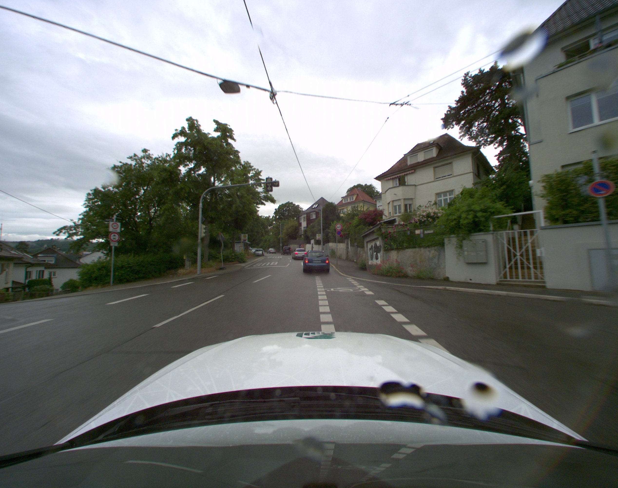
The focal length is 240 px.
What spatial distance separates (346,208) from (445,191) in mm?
31078

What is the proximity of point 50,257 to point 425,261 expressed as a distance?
65707 millimetres

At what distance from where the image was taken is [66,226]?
1619 cm

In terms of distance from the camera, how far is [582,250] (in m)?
7.04

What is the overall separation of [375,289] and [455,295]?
245cm

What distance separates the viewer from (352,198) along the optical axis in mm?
55037

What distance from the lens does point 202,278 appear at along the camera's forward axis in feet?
44.5

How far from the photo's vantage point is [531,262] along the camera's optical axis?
8363 mm

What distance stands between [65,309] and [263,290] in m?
5.60

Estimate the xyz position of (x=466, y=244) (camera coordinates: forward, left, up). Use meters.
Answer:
(9.32, -6.29, -0.03)

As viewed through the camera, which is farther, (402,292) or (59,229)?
(59,229)

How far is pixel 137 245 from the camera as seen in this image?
65.0ft

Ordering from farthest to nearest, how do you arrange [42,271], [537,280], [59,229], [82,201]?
[42,271] > [82,201] > [59,229] > [537,280]

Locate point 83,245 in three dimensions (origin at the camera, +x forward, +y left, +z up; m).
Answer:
(16.84, 15.78, -0.11)

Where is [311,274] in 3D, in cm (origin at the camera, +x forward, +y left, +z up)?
(1412, -16, -177)

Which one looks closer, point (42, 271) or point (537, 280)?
point (537, 280)

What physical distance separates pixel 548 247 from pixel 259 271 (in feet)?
46.7

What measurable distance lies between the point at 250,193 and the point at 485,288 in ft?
73.7

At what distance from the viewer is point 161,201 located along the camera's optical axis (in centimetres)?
1956

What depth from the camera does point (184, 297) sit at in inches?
303

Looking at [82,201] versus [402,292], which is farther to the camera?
[82,201]

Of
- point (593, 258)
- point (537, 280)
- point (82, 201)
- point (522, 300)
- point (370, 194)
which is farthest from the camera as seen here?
point (370, 194)

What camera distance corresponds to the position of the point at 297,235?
2608 inches
